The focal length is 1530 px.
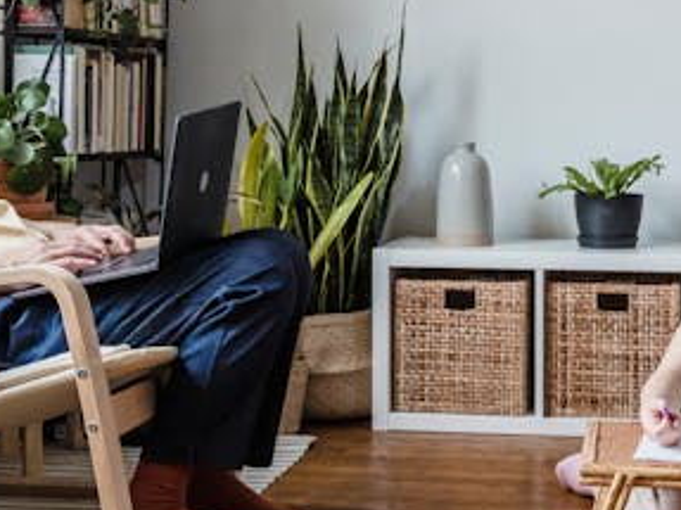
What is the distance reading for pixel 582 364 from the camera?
145 inches

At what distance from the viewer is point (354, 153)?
3.89 meters

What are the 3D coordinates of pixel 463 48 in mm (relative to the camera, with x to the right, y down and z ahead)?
(333, -559, 4107)

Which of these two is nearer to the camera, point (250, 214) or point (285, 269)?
point (285, 269)

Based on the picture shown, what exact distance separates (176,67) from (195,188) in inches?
64.6

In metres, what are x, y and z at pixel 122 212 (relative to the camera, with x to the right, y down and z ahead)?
(-0.59, -0.12, 4.24)

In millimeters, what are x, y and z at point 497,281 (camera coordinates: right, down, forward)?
(383, 64, 3737)

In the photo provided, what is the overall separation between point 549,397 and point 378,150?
78 cm

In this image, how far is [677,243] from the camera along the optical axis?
394cm

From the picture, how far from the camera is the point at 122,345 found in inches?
104

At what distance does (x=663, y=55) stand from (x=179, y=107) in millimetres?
1348

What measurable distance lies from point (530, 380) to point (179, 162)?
142 centimetres

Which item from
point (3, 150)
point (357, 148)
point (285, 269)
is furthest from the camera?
point (357, 148)

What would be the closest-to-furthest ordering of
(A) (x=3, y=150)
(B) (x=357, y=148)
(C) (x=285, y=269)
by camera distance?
1. (C) (x=285, y=269)
2. (A) (x=3, y=150)
3. (B) (x=357, y=148)

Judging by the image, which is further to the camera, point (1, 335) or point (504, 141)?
point (504, 141)

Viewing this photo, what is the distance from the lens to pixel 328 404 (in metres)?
3.85

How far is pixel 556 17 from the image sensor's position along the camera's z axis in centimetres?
405

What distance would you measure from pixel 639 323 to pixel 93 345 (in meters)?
1.66

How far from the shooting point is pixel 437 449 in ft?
11.6

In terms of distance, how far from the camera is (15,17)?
3.65m

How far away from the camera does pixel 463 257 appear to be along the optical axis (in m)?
3.71

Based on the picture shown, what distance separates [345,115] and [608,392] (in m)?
0.96
